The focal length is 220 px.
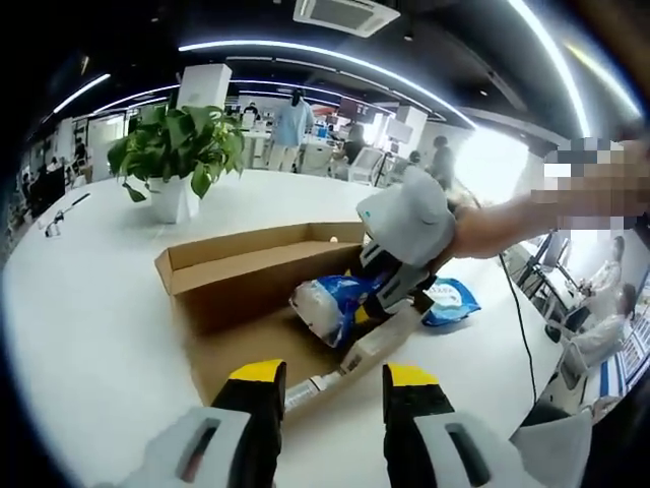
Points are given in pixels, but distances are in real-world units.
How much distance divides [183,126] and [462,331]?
0.677 metres

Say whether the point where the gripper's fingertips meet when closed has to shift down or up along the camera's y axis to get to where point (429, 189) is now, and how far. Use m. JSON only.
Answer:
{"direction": "up", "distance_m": 0.109}

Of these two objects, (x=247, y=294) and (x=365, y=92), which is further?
(x=365, y=92)

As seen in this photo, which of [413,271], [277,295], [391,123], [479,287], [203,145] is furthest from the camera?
[391,123]

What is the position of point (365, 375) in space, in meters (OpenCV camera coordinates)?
(0.040, 0.148, 0.257)

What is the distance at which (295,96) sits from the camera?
1894 millimetres

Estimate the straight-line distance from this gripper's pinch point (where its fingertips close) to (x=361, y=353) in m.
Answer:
0.109

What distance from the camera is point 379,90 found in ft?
13.588

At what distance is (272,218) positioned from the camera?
1.790ft

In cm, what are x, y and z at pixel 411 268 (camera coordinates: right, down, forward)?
(7.9, 0.4, 21.1)

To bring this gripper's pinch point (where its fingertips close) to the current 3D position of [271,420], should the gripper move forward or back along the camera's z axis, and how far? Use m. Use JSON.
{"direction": "back", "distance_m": 0.069}

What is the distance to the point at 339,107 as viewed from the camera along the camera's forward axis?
2447 millimetres

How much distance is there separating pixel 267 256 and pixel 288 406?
8.25 inches

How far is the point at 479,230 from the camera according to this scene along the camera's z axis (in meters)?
0.173

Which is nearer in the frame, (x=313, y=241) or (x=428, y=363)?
(x=428, y=363)

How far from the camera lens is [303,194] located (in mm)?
745

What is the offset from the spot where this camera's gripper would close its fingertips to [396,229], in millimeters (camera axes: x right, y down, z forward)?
(54, -80, 47)

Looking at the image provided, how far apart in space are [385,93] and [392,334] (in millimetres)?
6068

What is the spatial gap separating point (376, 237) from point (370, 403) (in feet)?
0.660

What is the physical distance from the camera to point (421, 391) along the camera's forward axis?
0.245ft

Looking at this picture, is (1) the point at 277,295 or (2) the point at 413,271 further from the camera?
(1) the point at 277,295

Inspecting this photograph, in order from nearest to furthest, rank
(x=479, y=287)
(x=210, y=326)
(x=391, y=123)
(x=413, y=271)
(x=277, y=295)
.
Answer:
(x=413, y=271) < (x=210, y=326) < (x=277, y=295) < (x=479, y=287) < (x=391, y=123)

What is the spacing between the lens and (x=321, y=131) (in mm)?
4543

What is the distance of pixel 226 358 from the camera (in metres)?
0.222

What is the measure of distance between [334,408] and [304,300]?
0.138 m

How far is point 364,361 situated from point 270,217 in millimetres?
455

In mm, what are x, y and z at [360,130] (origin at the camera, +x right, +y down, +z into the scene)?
(329, -1773, 2428)
